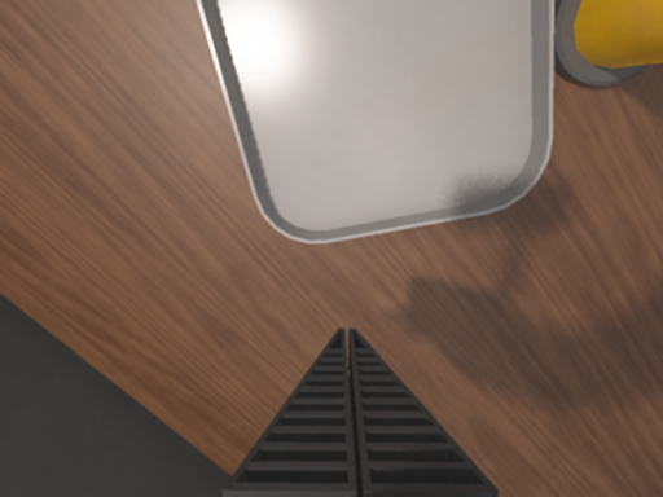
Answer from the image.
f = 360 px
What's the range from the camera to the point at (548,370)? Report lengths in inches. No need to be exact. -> ~16 in
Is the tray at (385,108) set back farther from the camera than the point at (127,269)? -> no
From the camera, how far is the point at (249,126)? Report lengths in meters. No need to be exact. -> ~0.32 m
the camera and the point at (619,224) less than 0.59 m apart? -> yes
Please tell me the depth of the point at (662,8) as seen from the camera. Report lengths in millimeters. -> ~189 mm
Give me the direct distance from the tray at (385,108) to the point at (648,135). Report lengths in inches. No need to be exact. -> ~9 in
